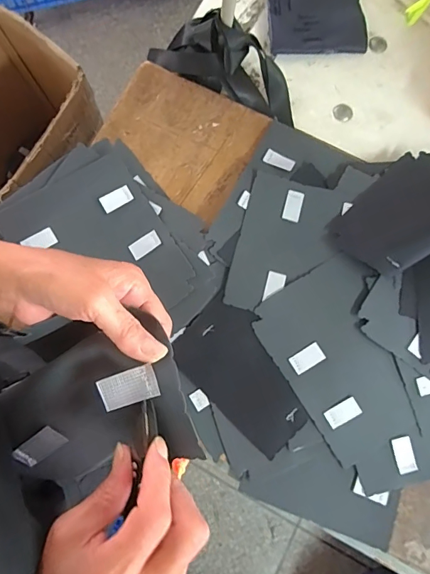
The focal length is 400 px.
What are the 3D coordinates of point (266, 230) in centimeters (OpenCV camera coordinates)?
(6.0, -6.7, 47.7)

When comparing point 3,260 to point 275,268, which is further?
point 275,268

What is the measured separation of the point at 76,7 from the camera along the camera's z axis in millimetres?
1399

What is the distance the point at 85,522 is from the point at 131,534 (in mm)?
40

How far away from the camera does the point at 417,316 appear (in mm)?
466

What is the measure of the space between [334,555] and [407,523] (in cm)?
93.2

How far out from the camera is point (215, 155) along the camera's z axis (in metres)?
0.501

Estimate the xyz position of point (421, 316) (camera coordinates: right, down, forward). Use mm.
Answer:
(229, 31, 466)

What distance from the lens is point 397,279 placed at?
0.461 metres

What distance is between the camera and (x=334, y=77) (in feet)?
1.759

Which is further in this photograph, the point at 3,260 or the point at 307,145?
the point at 307,145

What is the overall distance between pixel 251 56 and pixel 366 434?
0.486m

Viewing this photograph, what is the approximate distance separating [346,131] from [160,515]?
1.616 feet

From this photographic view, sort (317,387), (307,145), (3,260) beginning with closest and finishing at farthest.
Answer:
(3,260) → (317,387) → (307,145)

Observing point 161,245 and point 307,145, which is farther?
point 307,145

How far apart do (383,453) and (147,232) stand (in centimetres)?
36.2

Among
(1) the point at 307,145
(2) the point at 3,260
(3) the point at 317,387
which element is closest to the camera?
(2) the point at 3,260

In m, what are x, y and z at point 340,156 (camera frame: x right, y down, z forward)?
(0.160, -0.168, 0.516)

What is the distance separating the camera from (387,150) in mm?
523

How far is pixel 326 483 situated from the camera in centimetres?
46.5

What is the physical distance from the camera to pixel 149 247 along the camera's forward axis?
18.45 inches

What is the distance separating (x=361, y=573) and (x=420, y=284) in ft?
3.694

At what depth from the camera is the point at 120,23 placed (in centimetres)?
141.5
